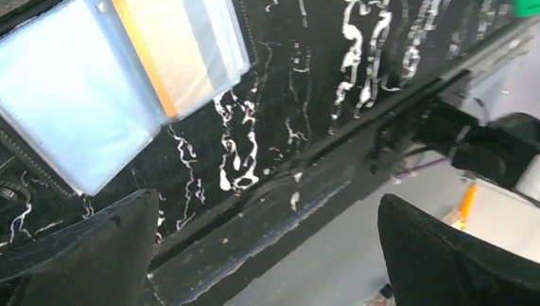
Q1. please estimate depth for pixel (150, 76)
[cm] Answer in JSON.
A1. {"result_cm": 23.5}

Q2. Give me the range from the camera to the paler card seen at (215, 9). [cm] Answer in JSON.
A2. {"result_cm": 24.0}

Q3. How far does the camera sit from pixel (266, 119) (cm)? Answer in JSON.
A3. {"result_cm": 34.0}

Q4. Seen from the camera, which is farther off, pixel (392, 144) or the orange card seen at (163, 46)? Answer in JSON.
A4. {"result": "pixel (392, 144)"}

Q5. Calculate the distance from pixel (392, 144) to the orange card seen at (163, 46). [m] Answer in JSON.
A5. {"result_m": 0.356}

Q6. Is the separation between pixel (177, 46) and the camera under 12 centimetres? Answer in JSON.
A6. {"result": false}

